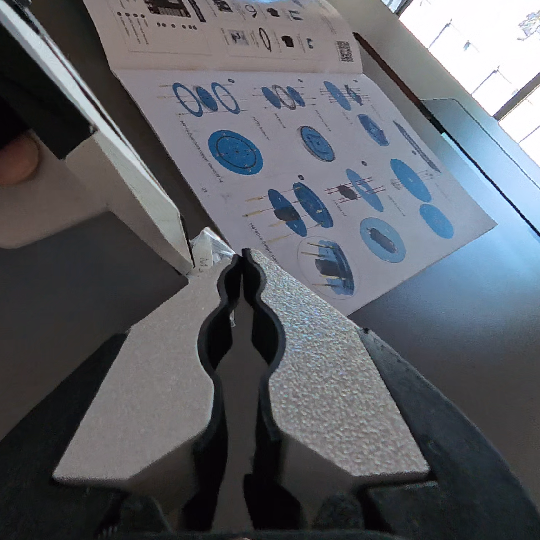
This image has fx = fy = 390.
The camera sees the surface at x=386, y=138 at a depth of 15.1 in.
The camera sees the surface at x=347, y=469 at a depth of 2.5 in.
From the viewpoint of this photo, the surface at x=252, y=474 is 6.1 in away.
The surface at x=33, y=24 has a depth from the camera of 5.6 in.
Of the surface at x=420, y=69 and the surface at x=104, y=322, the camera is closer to the surface at x=104, y=322.
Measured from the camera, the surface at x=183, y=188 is 8.9 in away.
